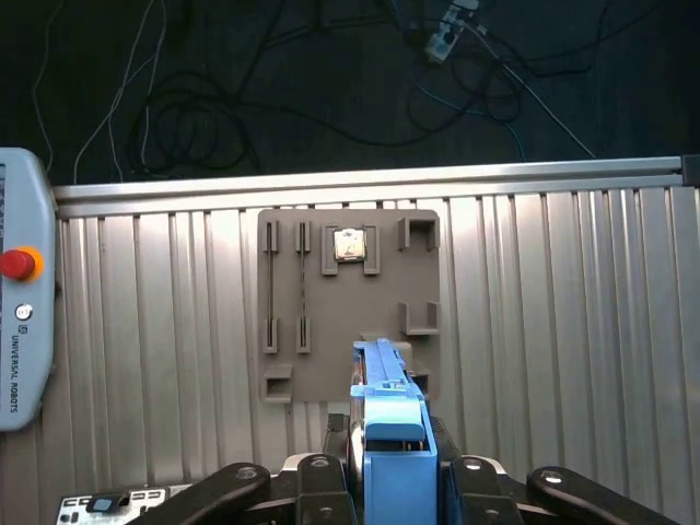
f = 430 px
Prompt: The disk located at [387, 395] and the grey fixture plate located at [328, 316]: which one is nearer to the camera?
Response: the disk

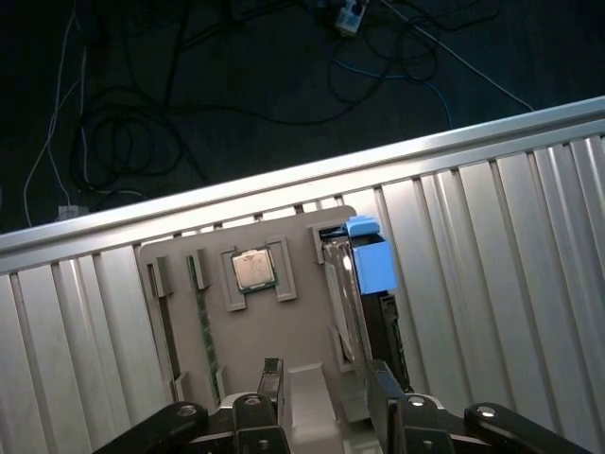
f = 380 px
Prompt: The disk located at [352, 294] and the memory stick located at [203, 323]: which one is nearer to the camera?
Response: the disk

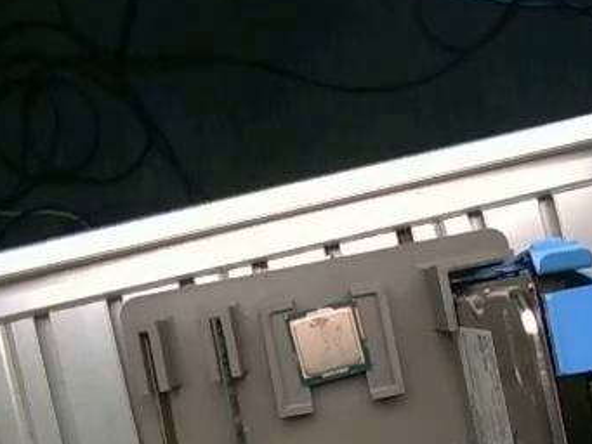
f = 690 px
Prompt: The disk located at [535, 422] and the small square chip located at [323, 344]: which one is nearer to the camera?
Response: the disk

